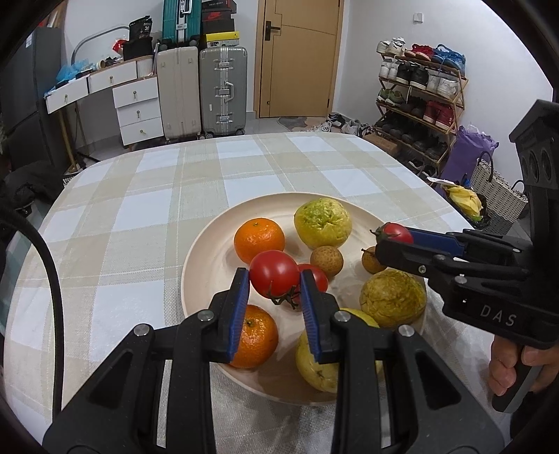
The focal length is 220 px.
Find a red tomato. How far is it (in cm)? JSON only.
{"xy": [272, 271], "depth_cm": 11.6}
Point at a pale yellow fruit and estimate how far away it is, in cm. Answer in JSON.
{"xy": [321, 377], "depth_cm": 9.7}
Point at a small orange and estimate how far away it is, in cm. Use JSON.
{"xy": [259, 336], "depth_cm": 12.5}
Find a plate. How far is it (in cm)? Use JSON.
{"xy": [212, 262], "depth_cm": 20.0}
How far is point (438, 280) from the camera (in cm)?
8.7
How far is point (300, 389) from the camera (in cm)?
11.6
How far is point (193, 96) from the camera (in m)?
1.456
